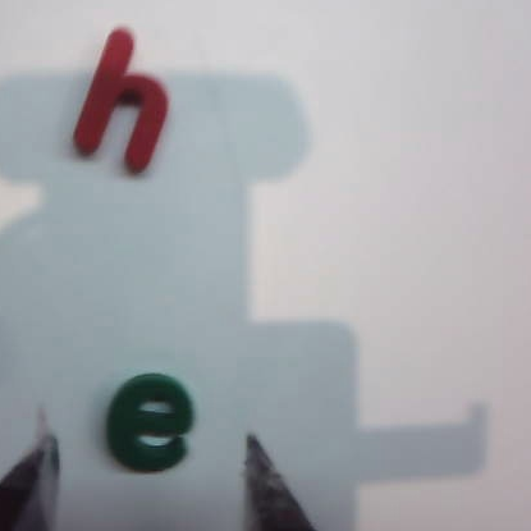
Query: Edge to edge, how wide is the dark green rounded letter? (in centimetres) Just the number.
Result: 2.1
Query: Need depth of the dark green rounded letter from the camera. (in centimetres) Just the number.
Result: 14.7
